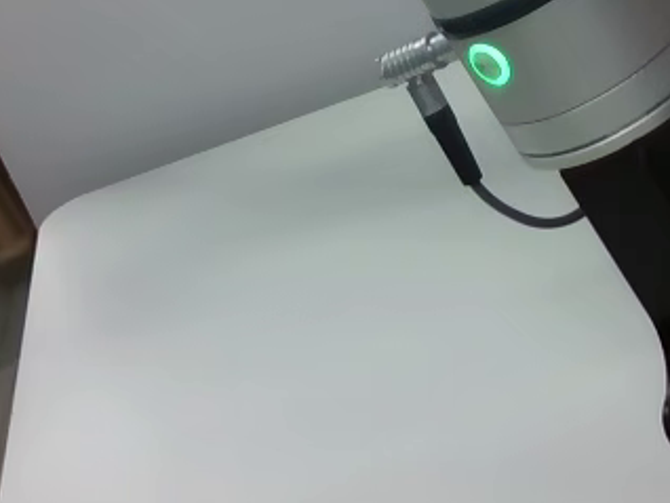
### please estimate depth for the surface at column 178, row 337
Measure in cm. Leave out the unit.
60.3

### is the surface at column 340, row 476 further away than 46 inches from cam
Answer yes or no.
no

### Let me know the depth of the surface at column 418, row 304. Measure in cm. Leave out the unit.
56.2

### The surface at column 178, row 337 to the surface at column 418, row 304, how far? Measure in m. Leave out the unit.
0.119

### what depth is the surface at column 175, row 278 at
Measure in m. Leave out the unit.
0.650

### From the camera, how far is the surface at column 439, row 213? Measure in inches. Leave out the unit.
24.4

